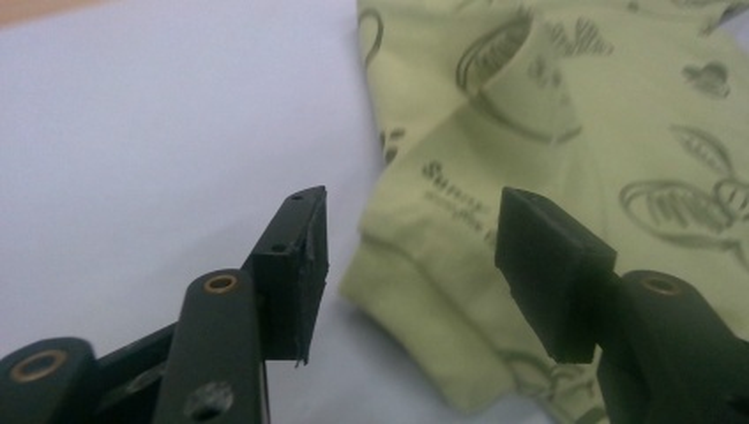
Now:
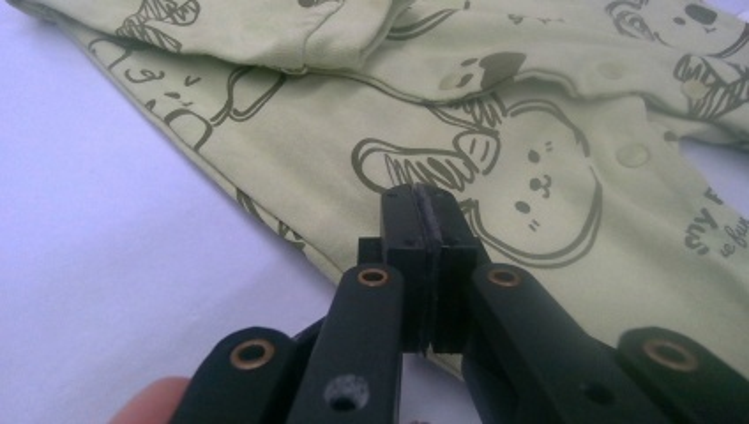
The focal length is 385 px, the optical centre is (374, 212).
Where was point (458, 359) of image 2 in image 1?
on the gripper
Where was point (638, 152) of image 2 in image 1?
out of view
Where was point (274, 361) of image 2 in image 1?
on the gripper
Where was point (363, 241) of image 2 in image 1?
on the gripper
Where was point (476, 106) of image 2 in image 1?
out of view
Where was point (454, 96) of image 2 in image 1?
out of view
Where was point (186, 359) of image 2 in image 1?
out of view
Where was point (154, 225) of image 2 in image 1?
out of view
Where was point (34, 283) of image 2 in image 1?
out of view
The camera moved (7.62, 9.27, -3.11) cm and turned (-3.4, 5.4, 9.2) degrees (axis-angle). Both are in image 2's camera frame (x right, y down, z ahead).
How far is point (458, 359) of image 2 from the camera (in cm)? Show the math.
Match in image 1: it moves with the camera, so can't triangulate
Depth by eye ≈ 9.9 cm
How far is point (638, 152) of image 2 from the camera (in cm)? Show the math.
Match in image 1: out of view, so can't triangulate
Depth by eye ≈ 13.9 cm
